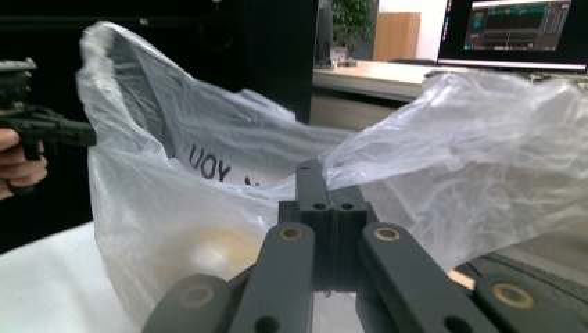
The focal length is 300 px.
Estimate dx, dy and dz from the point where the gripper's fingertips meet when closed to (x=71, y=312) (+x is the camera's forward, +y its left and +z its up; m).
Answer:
(0.285, 0.304, -0.188)

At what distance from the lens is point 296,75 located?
57.63 inches

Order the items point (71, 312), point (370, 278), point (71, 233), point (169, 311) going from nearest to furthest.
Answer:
point (169, 311) < point (370, 278) < point (71, 312) < point (71, 233)

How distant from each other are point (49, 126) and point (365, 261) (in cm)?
43.0

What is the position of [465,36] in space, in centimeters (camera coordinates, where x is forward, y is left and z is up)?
(144.6, -83.0, 62.5)

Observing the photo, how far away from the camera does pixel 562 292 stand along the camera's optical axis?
4.204ft

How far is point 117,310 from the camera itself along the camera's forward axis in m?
0.401

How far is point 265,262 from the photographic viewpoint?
6.0cm

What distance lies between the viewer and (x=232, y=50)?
1.576 m

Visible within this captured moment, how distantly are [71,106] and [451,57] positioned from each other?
67.77 inches

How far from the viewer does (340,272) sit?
0.269ft

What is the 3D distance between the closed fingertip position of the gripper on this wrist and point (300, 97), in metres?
1.429

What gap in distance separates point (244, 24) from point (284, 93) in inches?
15.33

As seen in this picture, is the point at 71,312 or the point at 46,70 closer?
the point at 71,312

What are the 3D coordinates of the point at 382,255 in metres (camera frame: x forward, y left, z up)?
(0.062, -0.018, -0.019)

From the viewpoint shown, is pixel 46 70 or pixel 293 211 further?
pixel 46 70

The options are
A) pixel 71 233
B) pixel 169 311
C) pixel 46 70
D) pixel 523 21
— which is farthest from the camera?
pixel 523 21

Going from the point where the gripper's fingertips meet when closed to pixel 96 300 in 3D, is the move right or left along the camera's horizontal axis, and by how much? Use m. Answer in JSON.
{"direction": "left", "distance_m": 0.282}

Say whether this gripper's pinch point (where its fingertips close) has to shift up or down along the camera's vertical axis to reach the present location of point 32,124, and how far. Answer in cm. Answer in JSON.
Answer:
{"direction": "up", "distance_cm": 5.6}

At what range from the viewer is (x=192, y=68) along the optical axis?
1505 mm

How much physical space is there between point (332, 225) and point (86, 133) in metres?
0.403

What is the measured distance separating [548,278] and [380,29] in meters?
4.178

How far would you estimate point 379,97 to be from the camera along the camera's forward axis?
49.77 inches

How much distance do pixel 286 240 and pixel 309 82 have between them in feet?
4.735

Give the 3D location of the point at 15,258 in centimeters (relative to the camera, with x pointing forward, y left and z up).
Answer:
(49.1, 45.4, -15.2)

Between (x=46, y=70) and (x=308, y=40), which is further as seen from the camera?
(x=308, y=40)

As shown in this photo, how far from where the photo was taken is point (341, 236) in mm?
80
